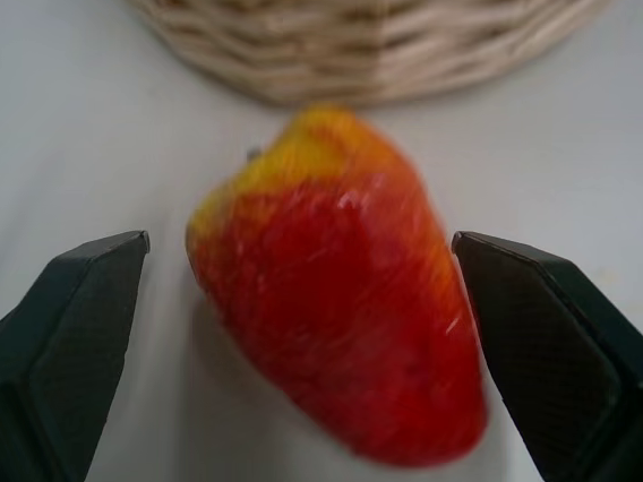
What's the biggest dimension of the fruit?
6.9 cm
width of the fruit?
4.1 cm
